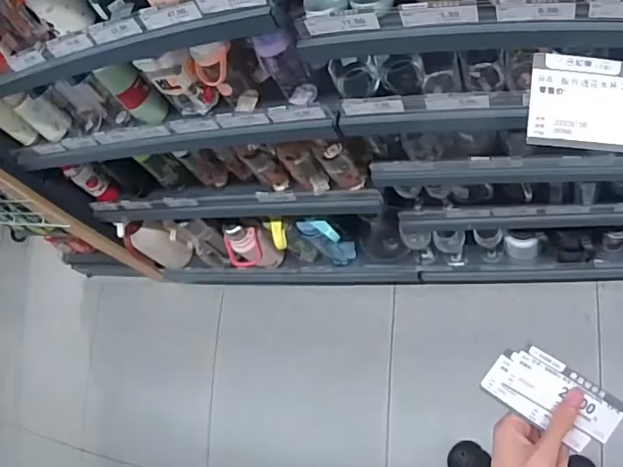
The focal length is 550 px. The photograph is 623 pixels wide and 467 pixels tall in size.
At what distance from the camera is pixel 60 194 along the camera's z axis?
4.787 feet

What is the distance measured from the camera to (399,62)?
865 mm

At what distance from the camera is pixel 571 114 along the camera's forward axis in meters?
0.211

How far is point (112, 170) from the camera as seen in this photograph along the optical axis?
4.315 feet

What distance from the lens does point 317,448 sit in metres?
1.591

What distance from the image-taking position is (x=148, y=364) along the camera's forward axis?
6.296 ft

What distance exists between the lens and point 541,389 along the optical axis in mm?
400

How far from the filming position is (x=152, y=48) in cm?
84.9

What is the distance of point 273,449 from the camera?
162.1cm
